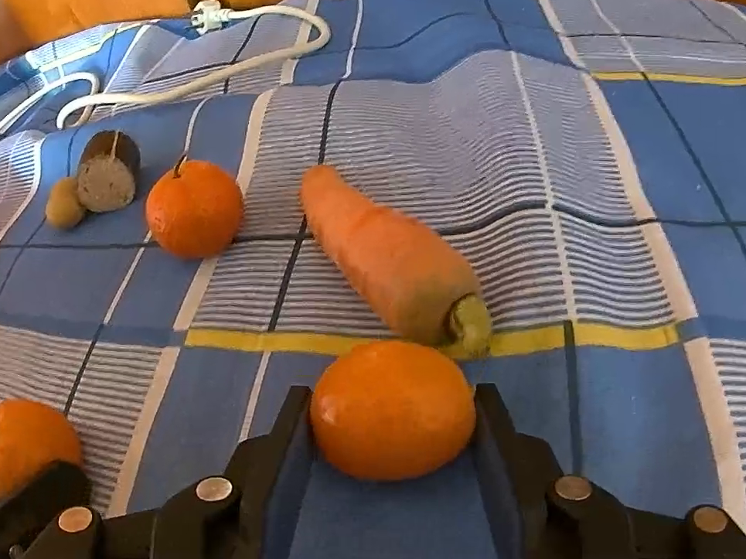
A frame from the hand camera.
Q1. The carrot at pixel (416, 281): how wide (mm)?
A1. 28 millimeters

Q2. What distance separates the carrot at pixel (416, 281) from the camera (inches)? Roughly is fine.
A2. 5 inches

